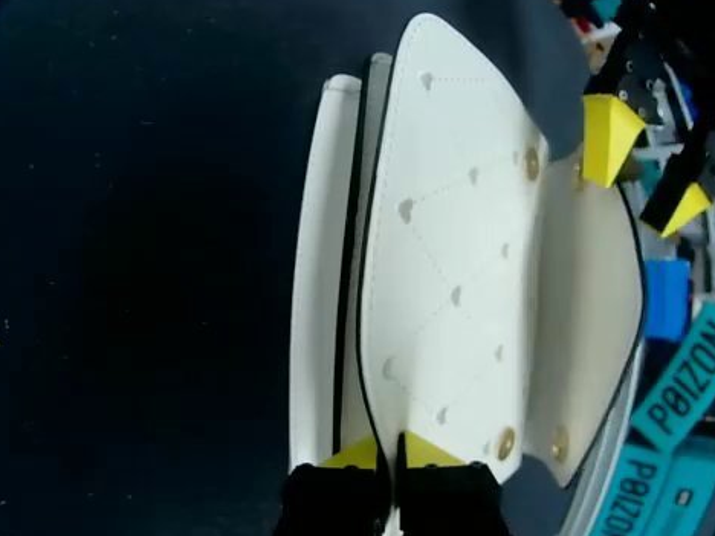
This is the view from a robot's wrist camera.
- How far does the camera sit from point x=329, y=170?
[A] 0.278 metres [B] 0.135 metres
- [B] 0.135 metres
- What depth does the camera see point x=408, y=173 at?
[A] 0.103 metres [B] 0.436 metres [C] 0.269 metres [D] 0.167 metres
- [A] 0.103 metres
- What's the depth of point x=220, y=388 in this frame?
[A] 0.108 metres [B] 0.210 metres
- [A] 0.108 metres
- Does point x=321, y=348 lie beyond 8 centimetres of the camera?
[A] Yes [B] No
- [A] Yes
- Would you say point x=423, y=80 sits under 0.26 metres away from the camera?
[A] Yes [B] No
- [A] Yes
